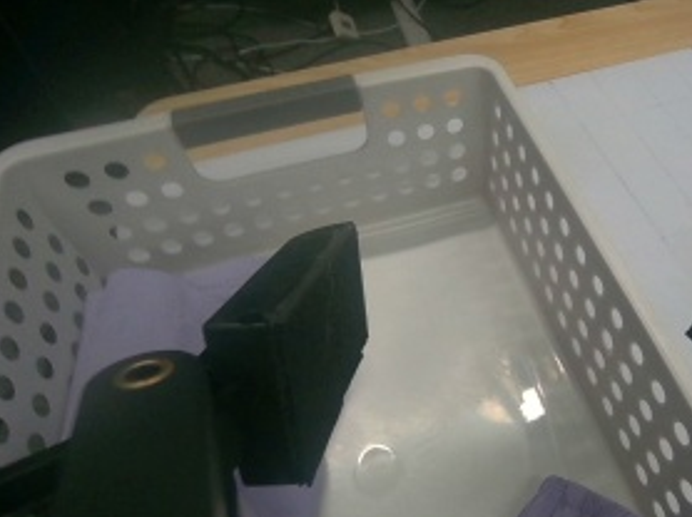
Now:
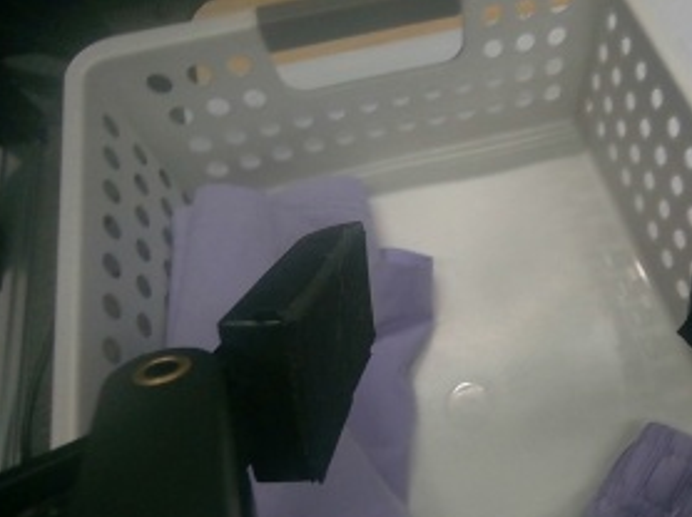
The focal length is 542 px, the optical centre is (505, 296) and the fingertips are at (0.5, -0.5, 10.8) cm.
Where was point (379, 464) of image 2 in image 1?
out of view
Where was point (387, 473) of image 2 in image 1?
out of view
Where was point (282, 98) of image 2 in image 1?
[199, 188]
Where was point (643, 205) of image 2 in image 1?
[539, 271]
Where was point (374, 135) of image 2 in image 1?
[292, 219]
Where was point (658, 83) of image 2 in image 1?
[534, 163]
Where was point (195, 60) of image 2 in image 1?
[112, 158]
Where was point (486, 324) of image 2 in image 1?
[395, 390]
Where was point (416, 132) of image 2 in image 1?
[333, 215]
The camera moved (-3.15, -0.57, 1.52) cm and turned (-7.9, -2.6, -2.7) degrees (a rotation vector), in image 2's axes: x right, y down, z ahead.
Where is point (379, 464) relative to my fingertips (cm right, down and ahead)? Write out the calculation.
Match in image 1: out of view, so can't triangulate
Depth by eye ≈ 20.3 cm
Right of the camera = (x − centre x) × depth ÷ focal length = (379 − 505) × 20.3 ÷ 542 = -4.7 cm
Down from the camera = (y − centre y) × depth ÷ focal length = (464 − 296) × 20.3 ÷ 542 = 6.3 cm
Offset = (right, down, depth) − fingertips = (-4.7, 6.3, 20.3) − (0.5, -0.5, 10.8) = (-5.2, 6.8, 9.5) cm
Between the fingers? no
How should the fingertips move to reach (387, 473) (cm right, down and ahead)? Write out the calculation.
Match in image 1: out of view, so can't triangulate
Depth by eye ≈ 20.4 cm
Right of the camera = (x − centre x) × depth ÷ focal length = (387 − 505) × 20.4 ÷ 542 = -4.4 cm
Down from the camera = (y − centre y) × depth ÷ focal length = (473 − 296) × 20.4 ÷ 542 = 6.7 cm
Offset = (right, down, depth) − fingertips = (-4.4, 6.7, 20.4) − (0.5, -0.5, 10.8) = (-4.9, 7.2, 9.6) cm
Between the fingers? no
